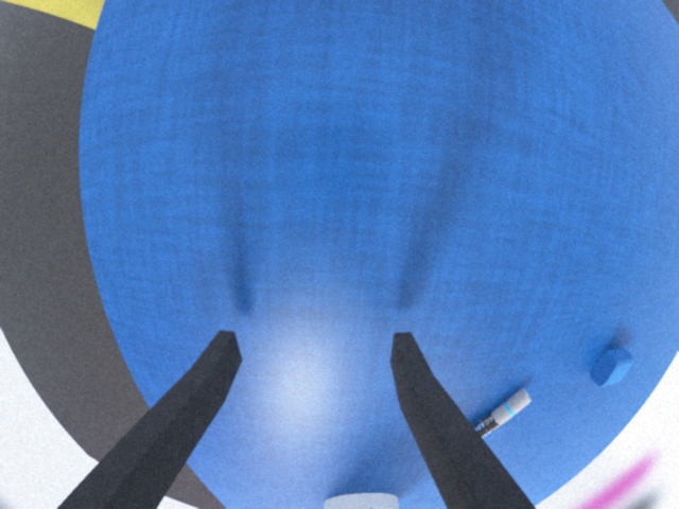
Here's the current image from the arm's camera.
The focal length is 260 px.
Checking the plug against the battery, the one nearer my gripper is the battery.
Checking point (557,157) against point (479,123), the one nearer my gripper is point (479,123).
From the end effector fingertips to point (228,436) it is 4.2 inches.
